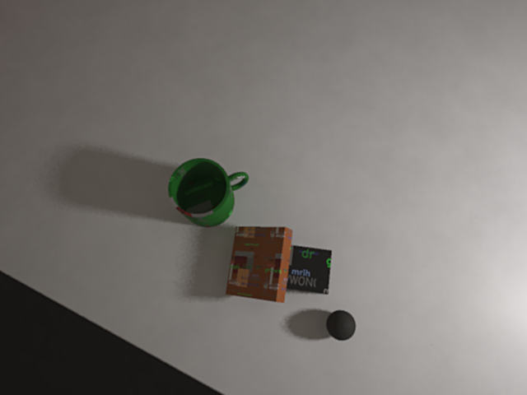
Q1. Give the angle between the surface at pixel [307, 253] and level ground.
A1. Roughly 0 degrees.

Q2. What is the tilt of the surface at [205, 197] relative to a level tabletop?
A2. Roughly 0 degrees.

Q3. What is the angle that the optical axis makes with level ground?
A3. Roughly 75 degrees.

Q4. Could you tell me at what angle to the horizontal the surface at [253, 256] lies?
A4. Roughly 32 degrees.

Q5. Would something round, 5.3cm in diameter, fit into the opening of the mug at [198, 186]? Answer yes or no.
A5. Yes.

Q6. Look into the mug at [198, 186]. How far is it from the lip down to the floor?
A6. Roughly 8.1cm.

